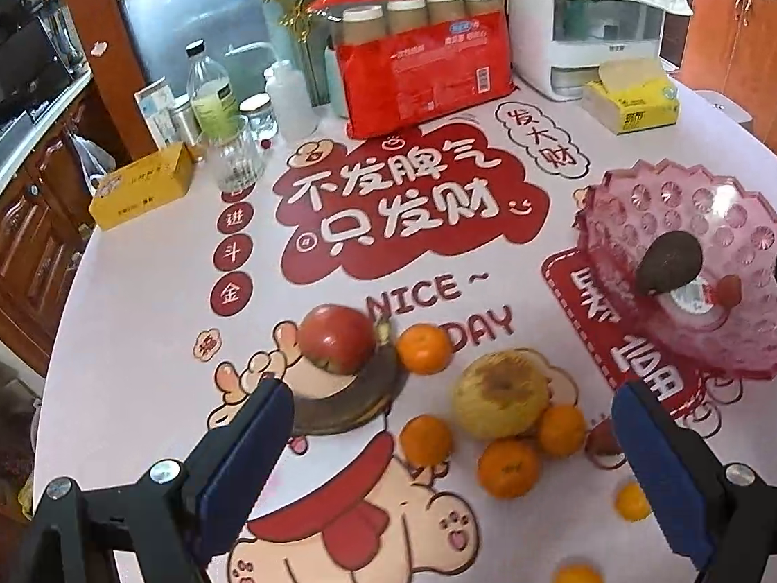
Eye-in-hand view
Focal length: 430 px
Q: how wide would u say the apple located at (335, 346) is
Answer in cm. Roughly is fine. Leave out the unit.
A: 7
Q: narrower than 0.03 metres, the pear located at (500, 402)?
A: No
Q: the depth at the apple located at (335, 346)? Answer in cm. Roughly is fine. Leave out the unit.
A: 32
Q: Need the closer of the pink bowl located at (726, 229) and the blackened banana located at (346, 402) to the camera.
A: blackened banana
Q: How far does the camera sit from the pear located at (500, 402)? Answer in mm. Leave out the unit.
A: 280
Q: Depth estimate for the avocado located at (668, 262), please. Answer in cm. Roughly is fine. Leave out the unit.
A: 37
